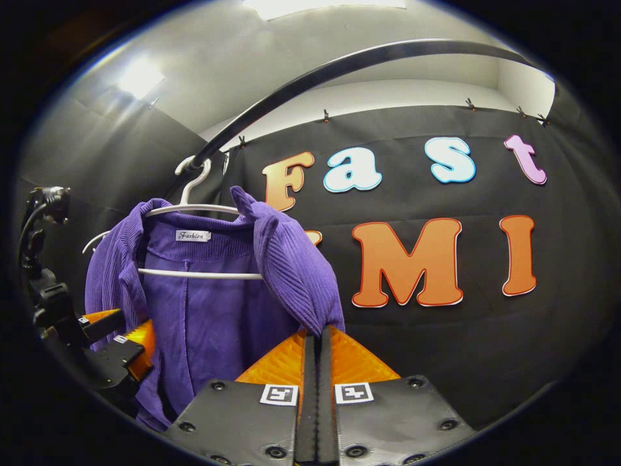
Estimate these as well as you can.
I'm trying to figure out how much farther back the point at x=255, y=156 is than the point at x=446, y=312. Any idea? No need to be exact.
Answer:
66 cm
What is the distance between the point at x=226, y=97 and the point at x=255, y=156, measured point to point? No need to be exact.
Answer:
146 cm
I want to know how far the point at x=430, y=145 is from the point at x=446, y=312. No need to be exact.
Answer:
73 cm
closest to cam between the point at x=226, y=97 and the point at x=452, y=164?
Answer:
the point at x=452, y=164
Please tell me the depth of the point at x=449, y=210 as seen from the camera. No need to be exact.
Answer:
60 cm
The point at x=430, y=145 and the point at x=469, y=342: which of them is farther from the lens?
Answer:
the point at x=430, y=145
Distance from the point at x=449, y=210 to the point at x=452, y=164? No need to be exact.
Answer:
23 cm
